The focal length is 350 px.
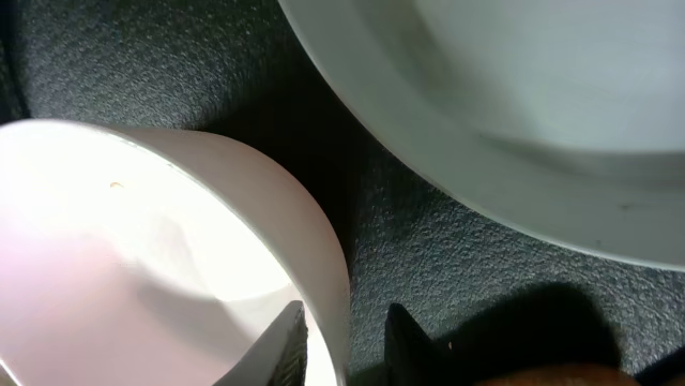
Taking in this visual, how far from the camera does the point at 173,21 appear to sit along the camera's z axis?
11.3 centimetres

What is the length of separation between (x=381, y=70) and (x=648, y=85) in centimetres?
6.3

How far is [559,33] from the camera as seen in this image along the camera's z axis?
0.083 meters

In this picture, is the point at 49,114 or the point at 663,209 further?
the point at 49,114

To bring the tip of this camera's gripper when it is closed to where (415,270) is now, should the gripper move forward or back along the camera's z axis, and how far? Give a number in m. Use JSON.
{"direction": "forward", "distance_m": 0.024}

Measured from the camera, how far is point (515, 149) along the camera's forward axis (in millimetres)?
93

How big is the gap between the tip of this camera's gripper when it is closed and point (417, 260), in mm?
37

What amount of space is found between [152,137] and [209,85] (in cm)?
4.7

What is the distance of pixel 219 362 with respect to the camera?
0.438ft

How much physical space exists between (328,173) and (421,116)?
37 mm

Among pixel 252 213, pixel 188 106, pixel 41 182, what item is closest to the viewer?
pixel 252 213

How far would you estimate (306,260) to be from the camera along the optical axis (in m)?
0.083

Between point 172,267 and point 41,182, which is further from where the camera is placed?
point 172,267

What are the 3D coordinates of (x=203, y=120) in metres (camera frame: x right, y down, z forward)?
(-0.048, -0.025, 0.123)

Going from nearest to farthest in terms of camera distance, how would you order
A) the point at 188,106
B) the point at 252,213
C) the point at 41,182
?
the point at 252,213 → the point at 41,182 → the point at 188,106

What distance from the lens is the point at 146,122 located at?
0.131m

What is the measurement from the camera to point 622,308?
0.102 meters

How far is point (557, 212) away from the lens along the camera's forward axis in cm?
8.4

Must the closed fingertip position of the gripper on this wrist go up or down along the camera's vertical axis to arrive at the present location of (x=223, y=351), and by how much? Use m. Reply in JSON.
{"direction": "down", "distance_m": 0.028}

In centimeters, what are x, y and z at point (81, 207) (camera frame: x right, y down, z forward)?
(-8.9, 0.5, 11.9)

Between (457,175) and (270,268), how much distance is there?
77 mm

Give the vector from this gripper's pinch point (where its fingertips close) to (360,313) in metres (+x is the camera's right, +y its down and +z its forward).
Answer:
(0.008, 0.012, 0.038)

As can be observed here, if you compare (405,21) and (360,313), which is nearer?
(405,21)

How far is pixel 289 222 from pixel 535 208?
0.060m

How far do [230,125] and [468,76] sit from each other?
0.256 feet

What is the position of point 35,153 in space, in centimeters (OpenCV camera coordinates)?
(-8.1, -1.0, 9.2)

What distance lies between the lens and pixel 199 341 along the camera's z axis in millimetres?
136
